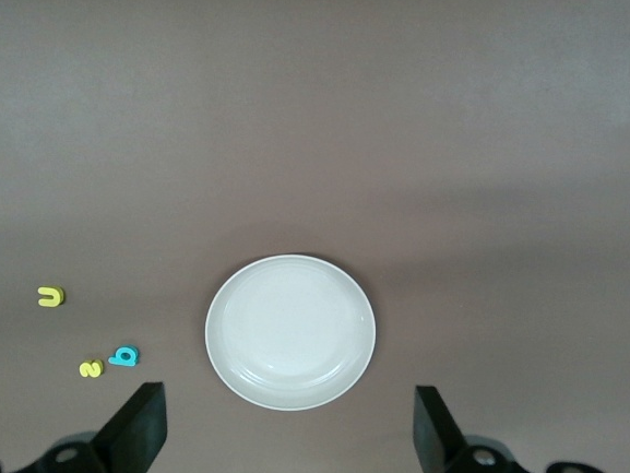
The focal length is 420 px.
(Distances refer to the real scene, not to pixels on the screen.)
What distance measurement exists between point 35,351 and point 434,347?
489 millimetres

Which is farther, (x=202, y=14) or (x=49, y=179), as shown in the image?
(x=49, y=179)

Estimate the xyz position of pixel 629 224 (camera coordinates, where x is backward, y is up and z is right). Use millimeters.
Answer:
(-499, 14, 379)

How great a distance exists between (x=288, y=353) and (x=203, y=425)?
152 mm

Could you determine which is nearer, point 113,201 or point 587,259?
point 113,201

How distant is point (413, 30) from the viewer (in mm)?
443

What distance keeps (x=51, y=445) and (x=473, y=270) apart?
57.9 centimetres

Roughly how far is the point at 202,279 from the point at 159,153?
0.491 ft

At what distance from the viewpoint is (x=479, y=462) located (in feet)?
0.330

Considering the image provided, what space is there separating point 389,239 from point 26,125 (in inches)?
16.36

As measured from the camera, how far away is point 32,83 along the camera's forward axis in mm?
444

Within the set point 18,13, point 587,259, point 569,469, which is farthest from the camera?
point 587,259

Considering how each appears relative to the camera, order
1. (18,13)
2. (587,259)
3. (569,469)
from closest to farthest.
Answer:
1. (569,469)
2. (18,13)
3. (587,259)

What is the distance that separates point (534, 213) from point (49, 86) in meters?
0.555

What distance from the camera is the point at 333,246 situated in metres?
0.494

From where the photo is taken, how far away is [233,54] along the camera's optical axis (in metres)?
0.443

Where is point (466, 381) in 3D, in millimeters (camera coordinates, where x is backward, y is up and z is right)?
(-540, -188, 196)

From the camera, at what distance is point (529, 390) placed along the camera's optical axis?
545 mm

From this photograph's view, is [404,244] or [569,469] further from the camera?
[404,244]

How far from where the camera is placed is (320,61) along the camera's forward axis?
448 mm

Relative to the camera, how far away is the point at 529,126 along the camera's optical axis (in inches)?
18.47

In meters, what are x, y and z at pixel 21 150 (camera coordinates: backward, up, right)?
(-0.459, 0.093, -0.318)

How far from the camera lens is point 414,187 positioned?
481 mm
